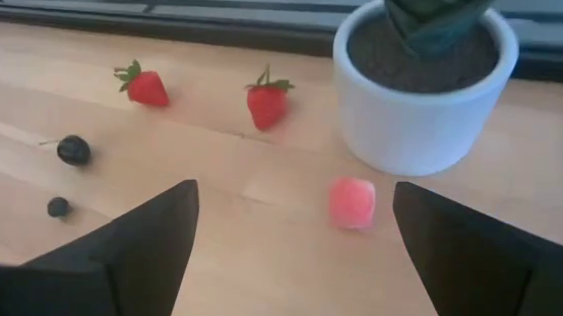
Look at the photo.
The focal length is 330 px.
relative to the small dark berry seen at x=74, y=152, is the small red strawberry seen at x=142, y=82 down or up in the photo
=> up
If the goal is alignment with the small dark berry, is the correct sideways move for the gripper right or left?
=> left
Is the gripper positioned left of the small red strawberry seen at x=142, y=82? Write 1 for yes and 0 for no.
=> 0
